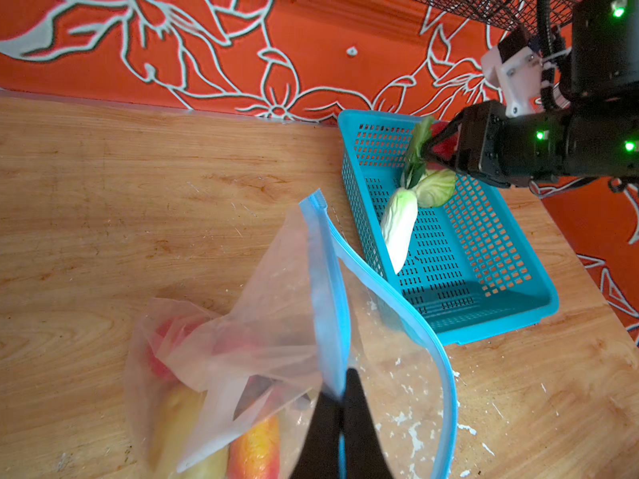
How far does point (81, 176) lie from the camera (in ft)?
1.268

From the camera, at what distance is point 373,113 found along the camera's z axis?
1.467ft

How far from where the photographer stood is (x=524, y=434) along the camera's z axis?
0.365m

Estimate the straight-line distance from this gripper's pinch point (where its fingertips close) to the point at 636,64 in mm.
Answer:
265

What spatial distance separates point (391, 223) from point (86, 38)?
0.508m

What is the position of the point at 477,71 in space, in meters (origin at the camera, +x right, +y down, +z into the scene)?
(0.347, -0.344, 0.551)

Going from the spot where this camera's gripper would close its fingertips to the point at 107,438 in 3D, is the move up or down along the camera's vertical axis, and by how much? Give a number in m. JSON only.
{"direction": "down", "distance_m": 0.128}

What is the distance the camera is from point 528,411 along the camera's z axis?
0.382 metres

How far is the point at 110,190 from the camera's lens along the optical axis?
388 mm

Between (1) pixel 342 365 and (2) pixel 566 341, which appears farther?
(2) pixel 566 341

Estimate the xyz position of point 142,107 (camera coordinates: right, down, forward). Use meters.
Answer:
(-0.298, -0.211, 0.474)

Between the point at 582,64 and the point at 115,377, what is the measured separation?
0.490 metres

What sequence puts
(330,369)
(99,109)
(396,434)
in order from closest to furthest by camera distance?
(330,369) < (396,434) < (99,109)

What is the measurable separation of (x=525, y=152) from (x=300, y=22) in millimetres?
384

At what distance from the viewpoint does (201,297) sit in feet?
1.157

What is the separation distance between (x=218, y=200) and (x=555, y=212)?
836 mm

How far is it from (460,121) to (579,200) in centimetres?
60.7

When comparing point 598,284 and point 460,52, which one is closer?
point 460,52

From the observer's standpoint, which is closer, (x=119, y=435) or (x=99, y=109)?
(x=119, y=435)

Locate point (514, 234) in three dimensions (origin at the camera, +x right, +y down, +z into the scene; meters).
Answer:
(0.308, -0.007, 0.401)

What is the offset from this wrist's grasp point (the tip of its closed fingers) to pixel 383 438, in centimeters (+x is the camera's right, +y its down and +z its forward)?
(7.2, 17.5, 22.9)

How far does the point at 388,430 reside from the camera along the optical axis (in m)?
0.330

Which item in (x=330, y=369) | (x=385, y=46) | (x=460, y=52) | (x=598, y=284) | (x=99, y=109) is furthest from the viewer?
(x=598, y=284)

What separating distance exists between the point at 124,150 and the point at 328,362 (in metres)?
0.475

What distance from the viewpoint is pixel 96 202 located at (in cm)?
37.6

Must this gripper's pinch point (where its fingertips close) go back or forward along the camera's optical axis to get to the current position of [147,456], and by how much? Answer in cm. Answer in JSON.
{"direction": "forward", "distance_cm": 17.6}

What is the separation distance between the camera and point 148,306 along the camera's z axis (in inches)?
13.12
